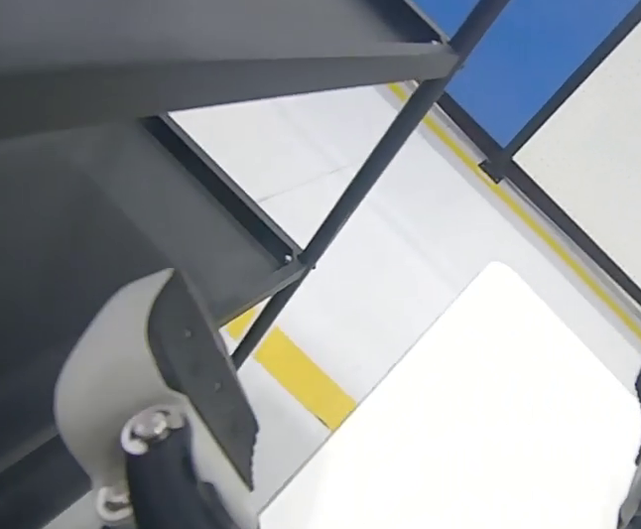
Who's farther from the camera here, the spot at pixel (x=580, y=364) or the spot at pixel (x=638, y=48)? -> the spot at pixel (x=638, y=48)
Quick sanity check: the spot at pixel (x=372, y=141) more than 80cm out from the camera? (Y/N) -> Y
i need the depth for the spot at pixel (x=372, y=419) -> approximately 28.4cm
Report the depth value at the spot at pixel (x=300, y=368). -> approximately 109.9cm
